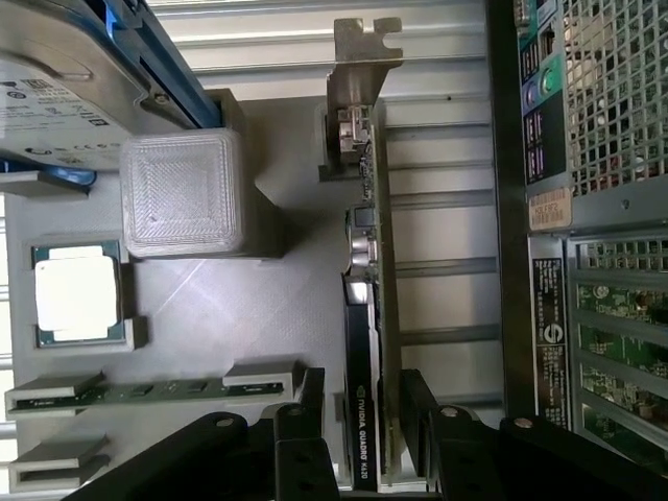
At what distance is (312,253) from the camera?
23.1 cm

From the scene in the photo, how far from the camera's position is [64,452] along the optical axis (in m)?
0.214

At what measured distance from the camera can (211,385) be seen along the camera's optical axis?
22.2cm

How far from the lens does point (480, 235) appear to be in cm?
23.8

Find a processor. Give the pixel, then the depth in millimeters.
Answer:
(77, 292), 216 millimeters

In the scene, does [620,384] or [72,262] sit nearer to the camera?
[620,384]

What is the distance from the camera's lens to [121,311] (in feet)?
0.717

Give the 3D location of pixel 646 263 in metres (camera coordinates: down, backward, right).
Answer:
(0.004, -0.166, 0.127)

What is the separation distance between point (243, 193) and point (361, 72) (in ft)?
0.183

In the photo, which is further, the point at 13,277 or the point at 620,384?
the point at 13,277

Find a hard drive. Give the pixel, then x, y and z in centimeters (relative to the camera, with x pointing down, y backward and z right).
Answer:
[64,84], at (-5.4, -12.8, -8.5)

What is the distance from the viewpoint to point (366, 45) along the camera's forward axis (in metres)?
0.114

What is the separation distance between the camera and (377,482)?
160 mm

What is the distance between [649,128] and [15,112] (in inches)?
8.59

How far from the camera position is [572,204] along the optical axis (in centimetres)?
17.9

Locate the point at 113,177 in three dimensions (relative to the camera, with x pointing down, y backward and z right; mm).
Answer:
(-43, -230, -124)

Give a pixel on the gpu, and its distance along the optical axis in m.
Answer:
(371,272), 0.161 m

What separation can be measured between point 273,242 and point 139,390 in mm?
112

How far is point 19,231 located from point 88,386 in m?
0.096

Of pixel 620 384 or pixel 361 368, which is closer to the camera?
pixel 361 368

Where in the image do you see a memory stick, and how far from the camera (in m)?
(157, 391), 0.219 m

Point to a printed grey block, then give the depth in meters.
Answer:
(184, 193), 0.093 meters
